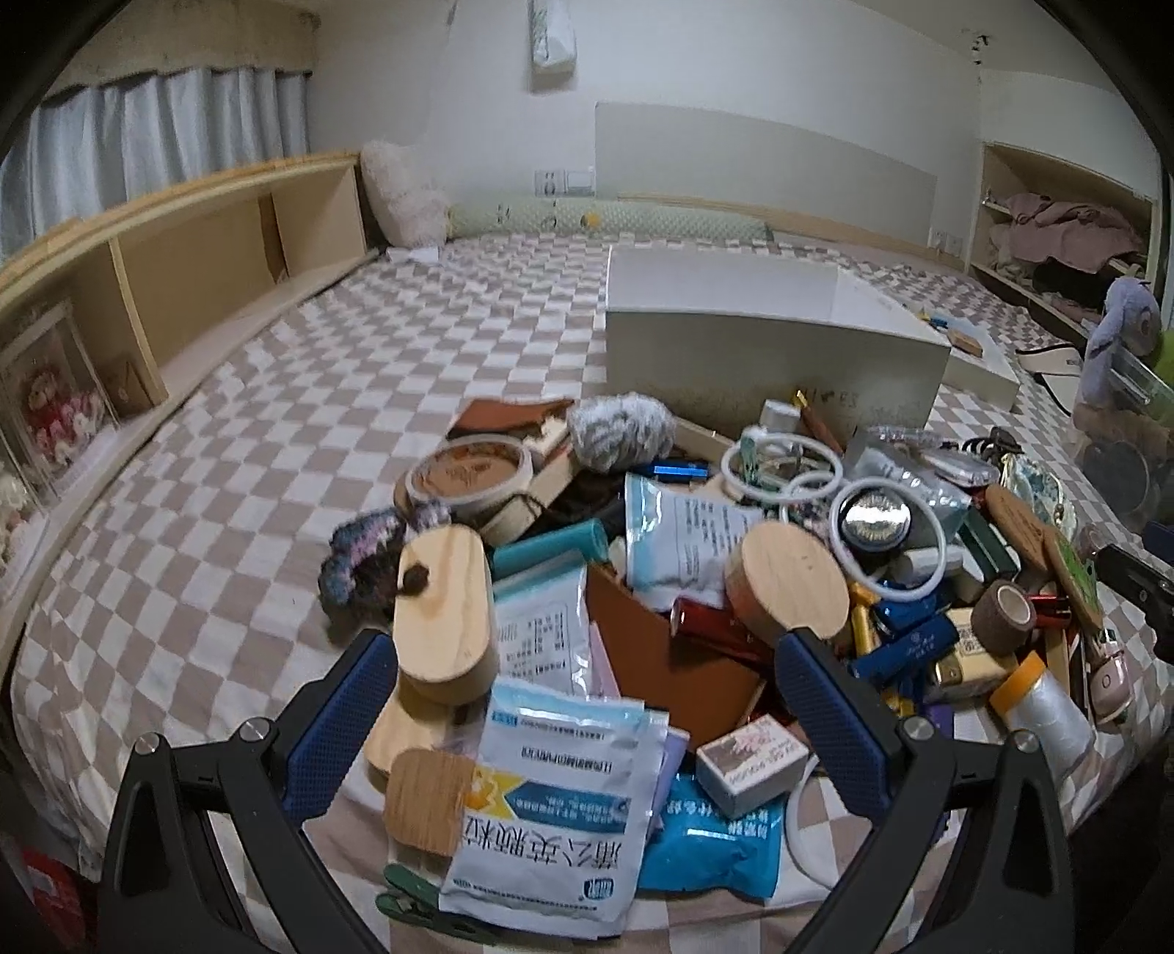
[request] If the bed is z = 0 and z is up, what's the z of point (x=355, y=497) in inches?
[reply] Measured up from the bed, point (x=355, y=497) is at 0 inches.
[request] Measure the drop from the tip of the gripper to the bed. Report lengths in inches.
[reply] The tool tip's height over the bed is 4 inches.
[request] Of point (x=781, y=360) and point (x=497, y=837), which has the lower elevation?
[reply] The one that's lower is point (x=497, y=837).
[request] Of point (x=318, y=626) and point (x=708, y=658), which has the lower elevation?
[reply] The one that's lower is point (x=318, y=626).
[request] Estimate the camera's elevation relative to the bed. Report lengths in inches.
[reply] The camera is 8 inches above the bed.
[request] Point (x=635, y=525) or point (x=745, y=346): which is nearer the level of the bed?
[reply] The one that's lower is point (x=635, y=525).
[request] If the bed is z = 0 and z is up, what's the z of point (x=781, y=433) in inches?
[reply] Relative to the bed, the height of point (x=781, y=433) is 2 inches.
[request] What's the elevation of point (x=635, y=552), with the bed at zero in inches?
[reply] Point (x=635, y=552) is 2 inches above the bed.
